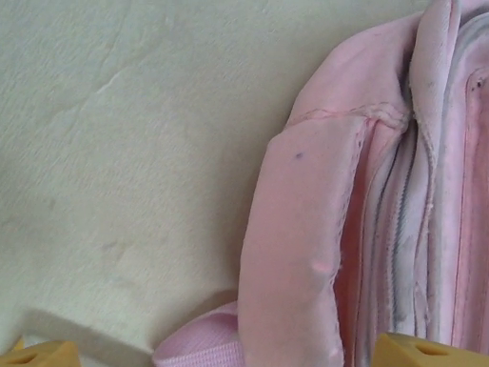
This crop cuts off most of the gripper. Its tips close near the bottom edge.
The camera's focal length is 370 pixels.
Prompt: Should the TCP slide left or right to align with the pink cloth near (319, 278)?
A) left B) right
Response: B

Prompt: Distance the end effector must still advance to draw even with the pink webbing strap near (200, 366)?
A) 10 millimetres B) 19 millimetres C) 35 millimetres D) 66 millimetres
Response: C

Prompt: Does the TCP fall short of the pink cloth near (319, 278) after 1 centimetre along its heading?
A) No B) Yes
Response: B

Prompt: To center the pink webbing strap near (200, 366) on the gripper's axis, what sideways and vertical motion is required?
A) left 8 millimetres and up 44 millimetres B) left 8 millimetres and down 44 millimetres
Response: B

